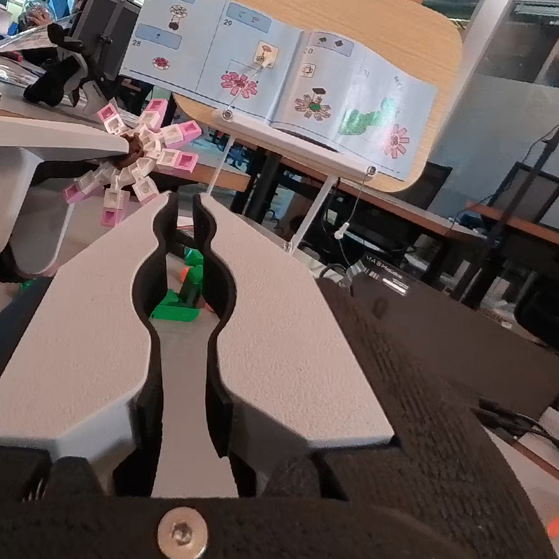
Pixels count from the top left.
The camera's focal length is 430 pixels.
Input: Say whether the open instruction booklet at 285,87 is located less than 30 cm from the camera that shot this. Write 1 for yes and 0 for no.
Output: 0
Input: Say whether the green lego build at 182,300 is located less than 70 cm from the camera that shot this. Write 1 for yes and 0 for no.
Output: 1
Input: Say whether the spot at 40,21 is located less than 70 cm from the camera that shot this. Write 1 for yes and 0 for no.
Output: 0
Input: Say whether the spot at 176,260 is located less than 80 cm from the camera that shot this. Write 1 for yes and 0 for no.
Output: 1
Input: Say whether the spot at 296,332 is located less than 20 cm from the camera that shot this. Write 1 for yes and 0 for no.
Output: 1
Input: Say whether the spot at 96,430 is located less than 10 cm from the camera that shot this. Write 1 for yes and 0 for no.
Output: 1
